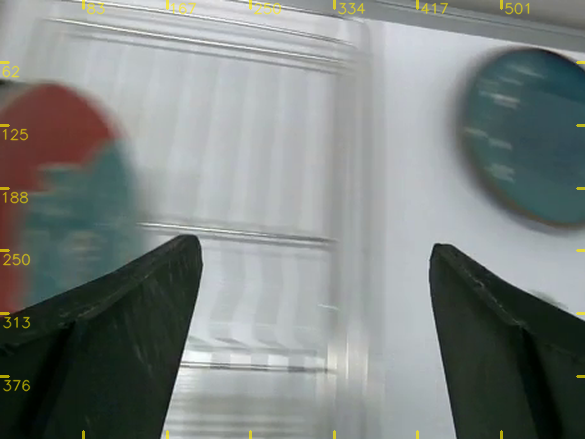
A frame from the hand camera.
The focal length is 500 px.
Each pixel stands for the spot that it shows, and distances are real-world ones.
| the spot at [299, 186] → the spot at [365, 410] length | 21 cm |
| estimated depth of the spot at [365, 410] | 42 cm |
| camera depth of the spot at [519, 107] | 52 cm |
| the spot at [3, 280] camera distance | 26 cm |
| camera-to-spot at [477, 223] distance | 49 cm |
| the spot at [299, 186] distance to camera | 48 cm |
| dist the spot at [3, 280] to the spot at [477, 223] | 40 cm |
